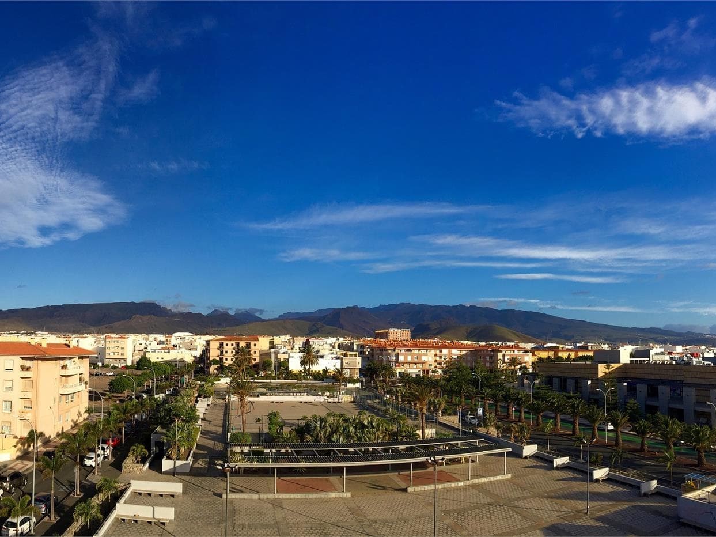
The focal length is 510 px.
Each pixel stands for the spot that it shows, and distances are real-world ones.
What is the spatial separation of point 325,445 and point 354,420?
7.93m

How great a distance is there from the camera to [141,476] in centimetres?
3142

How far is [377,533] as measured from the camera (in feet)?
79.3

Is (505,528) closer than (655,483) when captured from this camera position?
Yes

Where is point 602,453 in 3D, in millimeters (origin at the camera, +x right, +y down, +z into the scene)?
(20733, 15796, 44303)

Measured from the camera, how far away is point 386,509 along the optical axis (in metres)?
27.5

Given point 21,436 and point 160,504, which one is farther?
point 21,436

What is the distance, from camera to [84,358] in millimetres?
51568

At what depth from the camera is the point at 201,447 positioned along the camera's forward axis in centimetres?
4049

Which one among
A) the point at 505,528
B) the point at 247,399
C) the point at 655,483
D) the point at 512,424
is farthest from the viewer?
the point at 247,399

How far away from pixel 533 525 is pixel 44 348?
4269 cm

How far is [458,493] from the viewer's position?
30.9 m

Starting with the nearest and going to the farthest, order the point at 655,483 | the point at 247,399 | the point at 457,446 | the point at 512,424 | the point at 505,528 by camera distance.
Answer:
the point at 505,528
the point at 655,483
the point at 457,446
the point at 512,424
the point at 247,399

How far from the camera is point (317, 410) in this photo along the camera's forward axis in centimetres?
6547

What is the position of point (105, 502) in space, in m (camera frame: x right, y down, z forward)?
(-13.72, 12.68, 26.70)

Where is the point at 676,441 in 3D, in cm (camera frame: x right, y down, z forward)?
(2555, 1399, 4215)

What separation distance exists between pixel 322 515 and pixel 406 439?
1613cm

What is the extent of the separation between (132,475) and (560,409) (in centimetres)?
4135

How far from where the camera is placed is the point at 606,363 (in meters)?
76.1

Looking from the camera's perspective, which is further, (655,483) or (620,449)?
(620,449)

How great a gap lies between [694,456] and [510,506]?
83.8 feet

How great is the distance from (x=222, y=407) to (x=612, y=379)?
53.1 metres

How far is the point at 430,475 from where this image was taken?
1344 inches
